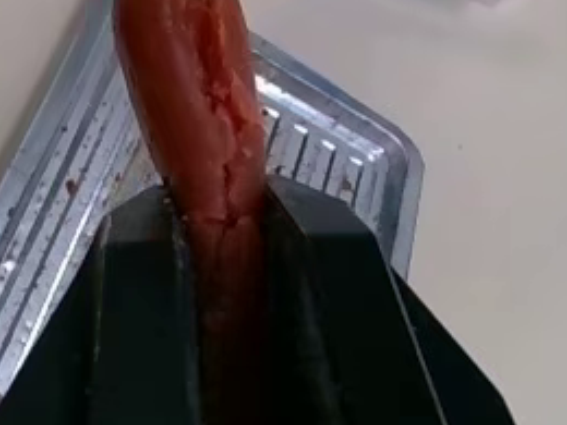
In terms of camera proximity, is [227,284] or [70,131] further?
[70,131]

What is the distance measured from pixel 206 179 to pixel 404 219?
230 millimetres

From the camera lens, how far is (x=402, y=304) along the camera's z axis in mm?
71

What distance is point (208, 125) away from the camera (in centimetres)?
8.9

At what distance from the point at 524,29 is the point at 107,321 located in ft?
1.24

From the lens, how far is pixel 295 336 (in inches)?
2.86

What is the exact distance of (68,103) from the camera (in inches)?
10.04

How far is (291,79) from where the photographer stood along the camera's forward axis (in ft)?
1.02

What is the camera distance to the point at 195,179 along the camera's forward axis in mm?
87

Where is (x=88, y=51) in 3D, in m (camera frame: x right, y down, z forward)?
(-0.061, -0.050, 0.264)

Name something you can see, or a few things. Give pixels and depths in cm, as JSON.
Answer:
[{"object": "sausage", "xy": [195, 96], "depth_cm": 9.0}]

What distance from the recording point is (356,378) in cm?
6.5

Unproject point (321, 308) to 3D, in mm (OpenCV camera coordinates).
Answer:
(3, 7, 69)

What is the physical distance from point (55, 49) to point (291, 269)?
223 millimetres

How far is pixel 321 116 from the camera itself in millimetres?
320
